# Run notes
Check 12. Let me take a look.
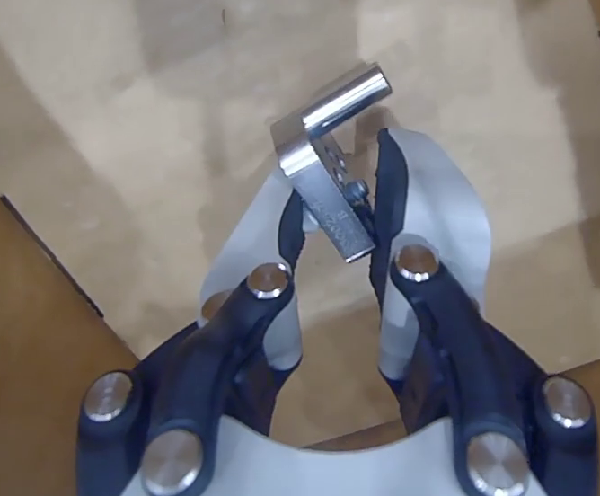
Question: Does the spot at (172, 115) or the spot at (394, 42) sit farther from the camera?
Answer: The spot at (172, 115).

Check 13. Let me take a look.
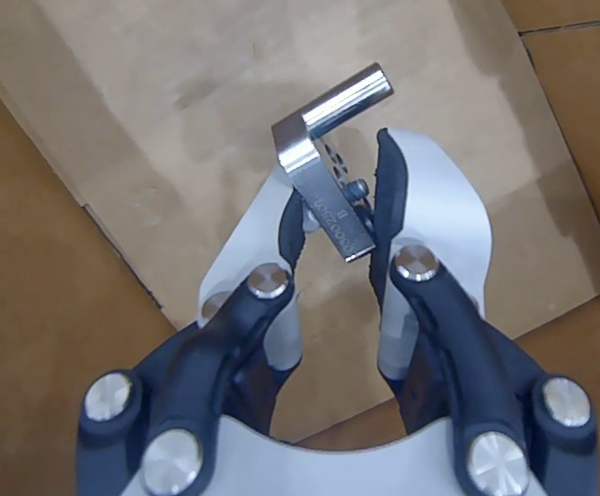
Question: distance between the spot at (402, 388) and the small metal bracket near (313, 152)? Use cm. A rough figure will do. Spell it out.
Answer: Six centimetres.

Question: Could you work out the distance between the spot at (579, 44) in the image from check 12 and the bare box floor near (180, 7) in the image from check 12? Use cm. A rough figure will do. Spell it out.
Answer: Thirteen centimetres.

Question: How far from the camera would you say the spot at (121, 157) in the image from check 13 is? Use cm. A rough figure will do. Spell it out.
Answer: Twenty-one centimetres.

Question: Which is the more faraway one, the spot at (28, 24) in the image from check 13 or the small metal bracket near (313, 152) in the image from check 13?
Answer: The spot at (28, 24) in the image from check 13.

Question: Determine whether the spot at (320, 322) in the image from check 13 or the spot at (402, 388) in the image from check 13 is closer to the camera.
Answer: The spot at (402, 388) in the image from check 13.

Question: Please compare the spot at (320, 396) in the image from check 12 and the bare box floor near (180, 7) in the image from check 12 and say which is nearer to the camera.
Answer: The bare box floor near (180, 7) in the image from check 12.

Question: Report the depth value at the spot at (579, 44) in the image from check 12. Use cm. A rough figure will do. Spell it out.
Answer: Twelve centimetres.

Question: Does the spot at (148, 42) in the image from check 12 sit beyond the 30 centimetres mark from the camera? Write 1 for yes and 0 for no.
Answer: 0

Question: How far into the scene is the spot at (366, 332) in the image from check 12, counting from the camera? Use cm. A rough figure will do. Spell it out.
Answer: Nineteen centimetres.

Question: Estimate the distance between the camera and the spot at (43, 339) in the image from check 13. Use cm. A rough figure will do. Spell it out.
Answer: Seventeen centimetres.

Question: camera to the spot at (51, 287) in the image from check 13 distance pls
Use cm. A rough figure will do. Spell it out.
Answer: Eighteen centimetres.

